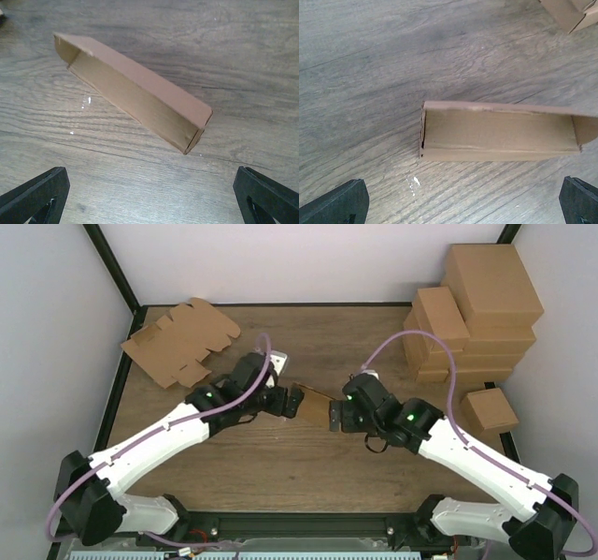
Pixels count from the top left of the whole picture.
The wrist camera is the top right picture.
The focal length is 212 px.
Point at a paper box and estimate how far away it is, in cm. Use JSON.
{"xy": [504, 136], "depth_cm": 22.5}
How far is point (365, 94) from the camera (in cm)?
30.5
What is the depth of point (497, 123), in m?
0.229
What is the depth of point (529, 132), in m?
0.233
